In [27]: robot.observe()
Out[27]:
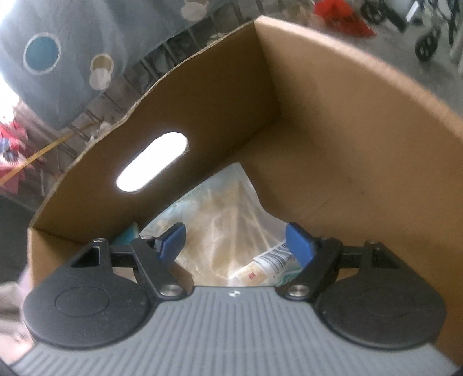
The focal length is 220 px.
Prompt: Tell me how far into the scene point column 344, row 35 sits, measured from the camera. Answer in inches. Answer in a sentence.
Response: I'd estimate 30.4 inches.

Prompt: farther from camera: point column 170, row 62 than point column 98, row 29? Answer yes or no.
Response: Yes

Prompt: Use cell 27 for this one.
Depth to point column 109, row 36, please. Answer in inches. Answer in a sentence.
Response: Its depth is about 25.3 inches.

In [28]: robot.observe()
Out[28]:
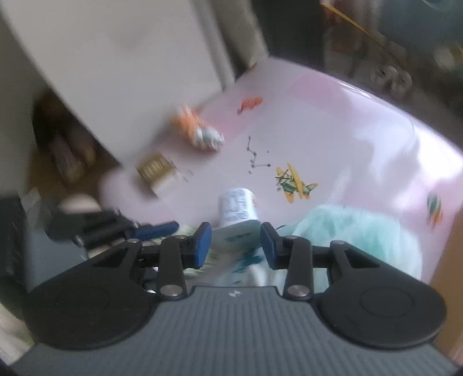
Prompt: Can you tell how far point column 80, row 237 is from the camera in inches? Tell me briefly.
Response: Estimated at 7.3 inches.

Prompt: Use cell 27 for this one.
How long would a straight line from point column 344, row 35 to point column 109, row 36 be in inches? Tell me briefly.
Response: Just about 44.0 inches.

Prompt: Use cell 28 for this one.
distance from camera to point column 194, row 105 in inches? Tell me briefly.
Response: Approximately 17.7 inches.

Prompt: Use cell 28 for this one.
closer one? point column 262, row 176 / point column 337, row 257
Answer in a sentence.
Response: Point column 337, row 257 is closer.

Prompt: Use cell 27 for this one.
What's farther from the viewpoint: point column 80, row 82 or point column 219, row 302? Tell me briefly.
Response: Probably point column 80, row 82.

